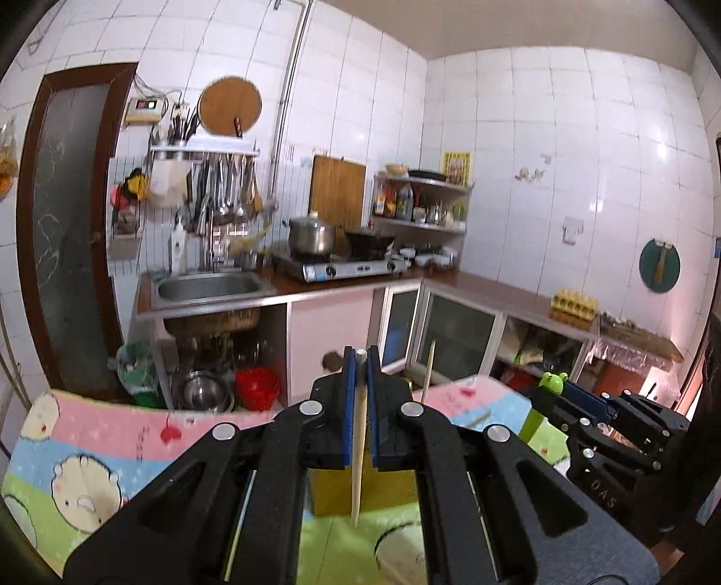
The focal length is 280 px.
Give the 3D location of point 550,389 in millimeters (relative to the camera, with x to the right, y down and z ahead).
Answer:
(127, 68, 145)

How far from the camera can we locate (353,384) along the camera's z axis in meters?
0.093

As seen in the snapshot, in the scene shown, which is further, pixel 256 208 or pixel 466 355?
pixel 466 355

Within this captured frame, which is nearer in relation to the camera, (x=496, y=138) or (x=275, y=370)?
(x=275, y=370)

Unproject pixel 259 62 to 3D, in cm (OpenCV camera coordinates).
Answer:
(-58.3, -130.4, 114.4)

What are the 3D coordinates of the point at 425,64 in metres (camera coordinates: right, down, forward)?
(0.618, -2.115, 1.973)

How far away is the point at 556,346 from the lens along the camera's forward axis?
4.393 ft

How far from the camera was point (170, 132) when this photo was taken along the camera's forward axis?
37.84 inches

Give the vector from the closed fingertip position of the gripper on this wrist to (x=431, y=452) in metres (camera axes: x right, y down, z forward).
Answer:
(0.018, 0.007, -0.072)

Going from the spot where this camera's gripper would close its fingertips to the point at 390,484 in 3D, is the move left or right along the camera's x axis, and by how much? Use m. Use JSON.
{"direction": "right", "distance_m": 0.035}

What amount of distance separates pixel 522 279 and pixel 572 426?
6.319 feet

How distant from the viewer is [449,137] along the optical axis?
2002 mm

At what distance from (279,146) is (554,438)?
1.721m

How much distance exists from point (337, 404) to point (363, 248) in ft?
5.012

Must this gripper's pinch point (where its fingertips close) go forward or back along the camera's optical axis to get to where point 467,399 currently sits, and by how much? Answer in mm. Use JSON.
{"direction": "forward", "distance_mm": 390}

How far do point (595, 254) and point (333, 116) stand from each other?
1.947 metres

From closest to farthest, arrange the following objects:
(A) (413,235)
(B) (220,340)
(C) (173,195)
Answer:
(C) (173,195), (B) (220,340), (A) (413,235)

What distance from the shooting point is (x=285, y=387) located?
4.063 feet

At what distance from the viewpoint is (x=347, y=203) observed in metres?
1.851

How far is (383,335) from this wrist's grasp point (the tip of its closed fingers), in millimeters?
1493

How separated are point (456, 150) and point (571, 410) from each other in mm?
2301

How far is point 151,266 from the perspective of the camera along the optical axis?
3.726 feet

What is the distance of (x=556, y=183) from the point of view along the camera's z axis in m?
1.444

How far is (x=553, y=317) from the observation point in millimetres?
1165

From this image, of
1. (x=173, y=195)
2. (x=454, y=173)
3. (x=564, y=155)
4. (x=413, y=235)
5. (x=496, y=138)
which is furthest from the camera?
(x=413, y=235)

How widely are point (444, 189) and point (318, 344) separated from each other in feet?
4.924

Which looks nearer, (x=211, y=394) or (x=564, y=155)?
(x=211, y=394)
